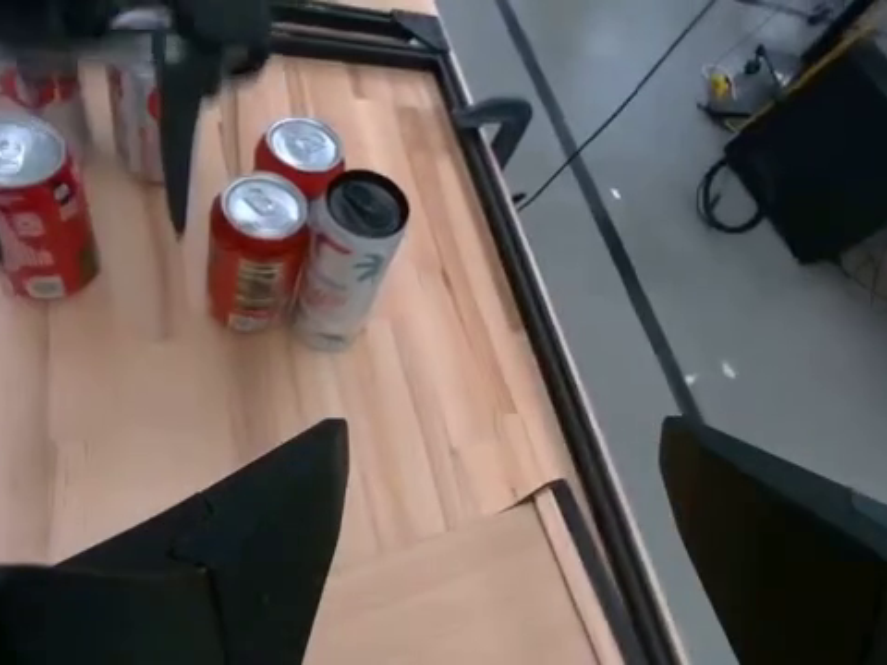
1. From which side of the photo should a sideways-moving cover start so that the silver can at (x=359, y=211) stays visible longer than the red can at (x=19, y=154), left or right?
left
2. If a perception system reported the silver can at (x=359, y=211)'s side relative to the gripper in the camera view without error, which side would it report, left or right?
left
